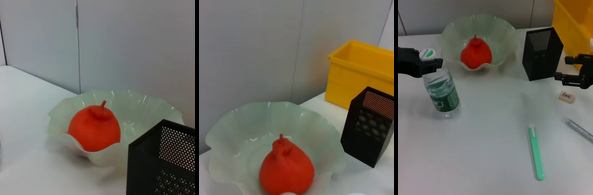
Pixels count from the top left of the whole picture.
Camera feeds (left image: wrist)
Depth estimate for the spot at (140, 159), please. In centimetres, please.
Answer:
Approximately 23.1 cm.
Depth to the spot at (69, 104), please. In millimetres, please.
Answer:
Approximately 469 mm.
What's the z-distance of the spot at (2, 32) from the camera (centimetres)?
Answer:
Approximately 87.1 cm.
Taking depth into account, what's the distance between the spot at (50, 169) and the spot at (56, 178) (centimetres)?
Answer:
Approximately 2.2 cm.
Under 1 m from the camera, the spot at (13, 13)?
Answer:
Yes.
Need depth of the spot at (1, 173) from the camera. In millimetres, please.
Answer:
Approximately 364 mm.
